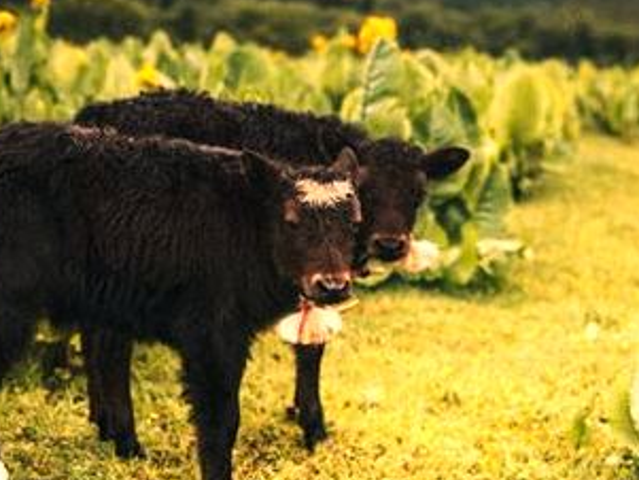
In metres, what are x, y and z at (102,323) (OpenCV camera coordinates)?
(-0.72, 0.28, 4.12)

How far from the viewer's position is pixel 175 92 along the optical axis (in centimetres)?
553

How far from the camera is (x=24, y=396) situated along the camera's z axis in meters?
4.94

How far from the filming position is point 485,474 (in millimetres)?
4512

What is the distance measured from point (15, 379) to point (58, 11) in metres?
18.0

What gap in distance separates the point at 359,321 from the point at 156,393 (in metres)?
1.59

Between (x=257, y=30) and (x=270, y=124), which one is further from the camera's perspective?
(x=257, y=30)

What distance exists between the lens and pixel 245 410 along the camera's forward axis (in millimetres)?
5108

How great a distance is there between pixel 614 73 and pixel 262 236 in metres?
17.3

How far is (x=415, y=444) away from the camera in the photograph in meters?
4.73

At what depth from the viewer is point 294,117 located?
5215 millimetres

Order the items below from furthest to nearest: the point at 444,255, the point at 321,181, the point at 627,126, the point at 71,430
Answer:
1. the point at 627,126
2. the point at 444,255
3. the point at 71,430
4. the point at 321,181

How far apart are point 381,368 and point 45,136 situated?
226cm

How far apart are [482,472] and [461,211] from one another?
3216 millimetres

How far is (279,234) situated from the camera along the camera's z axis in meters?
3.93

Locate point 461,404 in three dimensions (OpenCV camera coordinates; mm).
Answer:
(618, 715, 5283)

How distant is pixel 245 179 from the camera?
4062mm

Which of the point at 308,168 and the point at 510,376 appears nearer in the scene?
the point at 308,168

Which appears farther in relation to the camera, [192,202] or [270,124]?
[270,124]

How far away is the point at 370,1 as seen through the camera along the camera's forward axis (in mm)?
41125

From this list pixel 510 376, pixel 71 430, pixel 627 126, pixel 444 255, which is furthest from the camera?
pixel 627 126

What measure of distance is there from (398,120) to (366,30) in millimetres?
2232

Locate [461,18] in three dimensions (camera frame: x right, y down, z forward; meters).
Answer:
(4.99, -7.79, 42.38)
